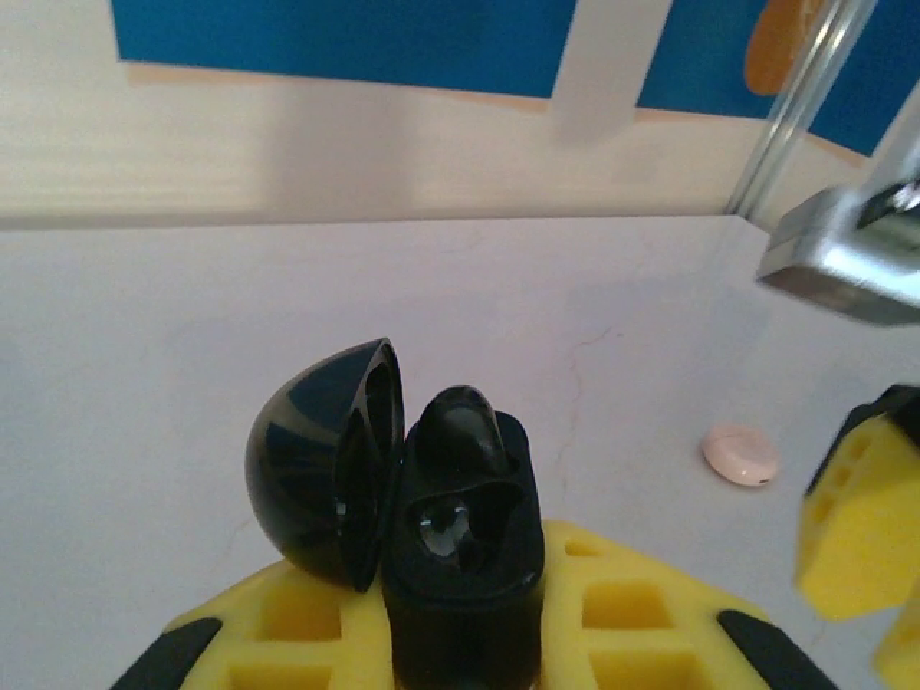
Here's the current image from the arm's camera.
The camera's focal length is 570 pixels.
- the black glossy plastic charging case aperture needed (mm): 39
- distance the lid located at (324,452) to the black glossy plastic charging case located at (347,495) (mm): 6
